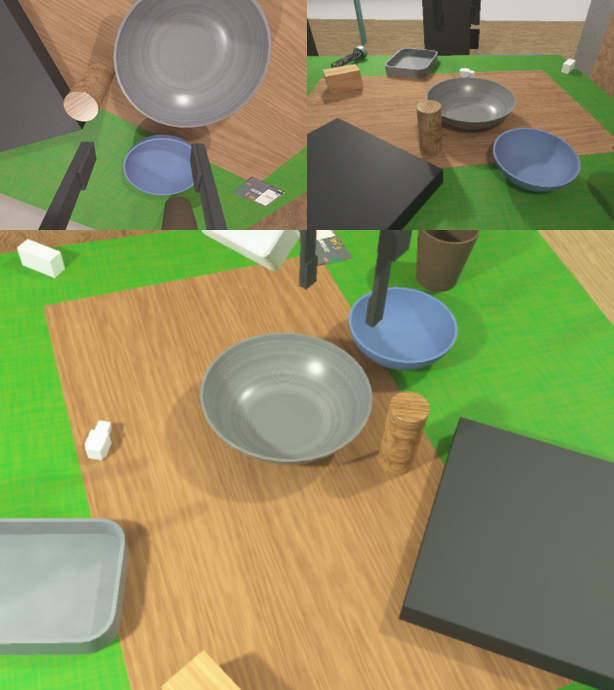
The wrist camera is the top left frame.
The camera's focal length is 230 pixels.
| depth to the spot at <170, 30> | 29.0 cm. |
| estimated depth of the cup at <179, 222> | 40.5 cm. |
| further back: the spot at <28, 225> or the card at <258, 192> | The spot at <28, 225>. |
